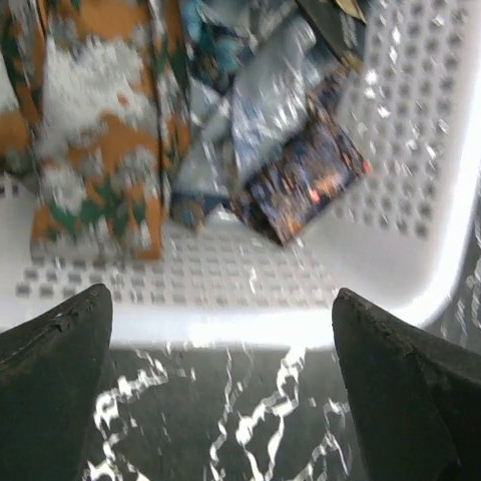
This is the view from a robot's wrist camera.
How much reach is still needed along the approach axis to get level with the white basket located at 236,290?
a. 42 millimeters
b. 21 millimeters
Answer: a.
